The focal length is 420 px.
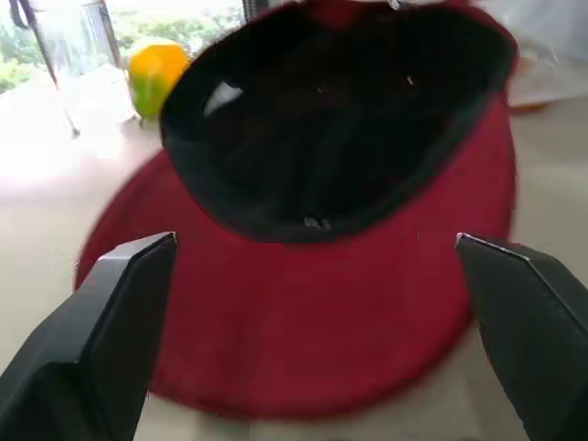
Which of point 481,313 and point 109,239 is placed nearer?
point 481,313

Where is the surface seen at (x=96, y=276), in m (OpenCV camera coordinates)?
(-0.034, 0.010, 0.071)

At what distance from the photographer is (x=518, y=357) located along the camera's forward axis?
0.078m

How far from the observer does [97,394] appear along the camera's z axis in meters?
0.062

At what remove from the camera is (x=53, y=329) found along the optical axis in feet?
0.201

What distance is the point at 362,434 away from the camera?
96 mm

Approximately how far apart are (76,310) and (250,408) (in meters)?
0.057

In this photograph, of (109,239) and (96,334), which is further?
(109,239)

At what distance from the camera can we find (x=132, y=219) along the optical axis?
0.163 meters

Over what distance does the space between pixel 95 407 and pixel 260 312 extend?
1.94 inches

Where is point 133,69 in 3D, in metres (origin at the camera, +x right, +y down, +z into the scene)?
(-0.142, -0.134, 0.366)

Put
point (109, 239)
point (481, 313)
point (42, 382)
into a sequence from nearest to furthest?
point (42, 382), point (481, 313), point (109, 239)

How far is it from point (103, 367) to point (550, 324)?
2.89 inches

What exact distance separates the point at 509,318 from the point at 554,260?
0.014m

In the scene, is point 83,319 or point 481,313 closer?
point 83,319

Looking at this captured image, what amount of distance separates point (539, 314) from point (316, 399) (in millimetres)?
56

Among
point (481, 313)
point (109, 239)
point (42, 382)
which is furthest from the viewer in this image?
point (109, 239)

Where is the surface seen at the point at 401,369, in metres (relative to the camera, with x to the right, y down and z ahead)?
(0.028, 0.039, 0.108)

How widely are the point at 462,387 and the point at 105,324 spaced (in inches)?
3.59

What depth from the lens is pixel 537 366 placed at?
0.240ft

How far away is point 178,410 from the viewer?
11.3 cm

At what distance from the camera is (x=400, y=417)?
0.353 ft

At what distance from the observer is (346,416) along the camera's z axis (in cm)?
10.2
